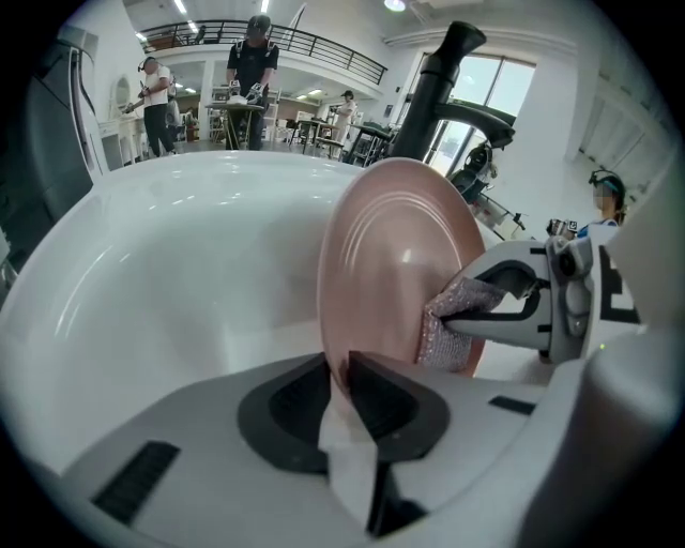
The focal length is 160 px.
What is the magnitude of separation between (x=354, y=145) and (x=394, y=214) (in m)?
2.47

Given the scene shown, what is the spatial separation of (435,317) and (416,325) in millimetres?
20

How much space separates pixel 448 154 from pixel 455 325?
4.78 m

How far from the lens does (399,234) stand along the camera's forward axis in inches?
5.69

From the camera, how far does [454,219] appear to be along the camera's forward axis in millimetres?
164

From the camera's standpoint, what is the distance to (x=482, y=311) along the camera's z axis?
0.11 meters

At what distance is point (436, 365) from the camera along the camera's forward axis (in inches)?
5.07

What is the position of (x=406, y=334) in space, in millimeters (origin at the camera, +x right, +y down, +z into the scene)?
(61, 56, 138)

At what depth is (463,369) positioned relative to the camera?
14.2cm

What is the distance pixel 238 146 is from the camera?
116.2 centimetres

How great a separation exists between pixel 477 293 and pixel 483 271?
2.0cm

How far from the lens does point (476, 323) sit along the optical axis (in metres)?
0.11

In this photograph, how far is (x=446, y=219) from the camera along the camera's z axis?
163 mm

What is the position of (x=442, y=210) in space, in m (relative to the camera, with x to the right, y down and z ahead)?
(0.117, -0.072, 0.158)
